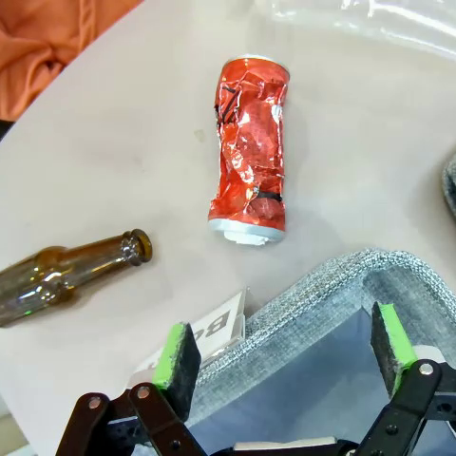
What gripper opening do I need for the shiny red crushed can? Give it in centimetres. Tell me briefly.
Around 4.1 centimeters, I'd say.

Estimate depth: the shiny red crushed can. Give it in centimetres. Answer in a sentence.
Its depth is about 22.0 centimeters.

